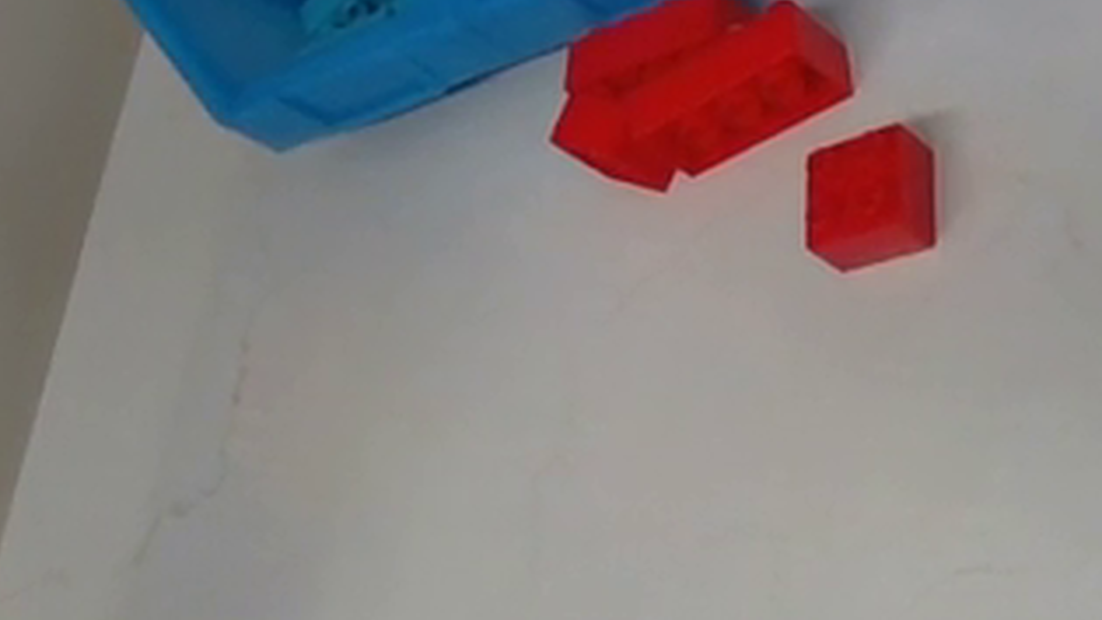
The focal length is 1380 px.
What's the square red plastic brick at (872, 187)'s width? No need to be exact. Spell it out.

four centimetres

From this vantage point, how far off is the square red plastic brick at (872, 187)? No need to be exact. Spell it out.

thirty-eight centimetres

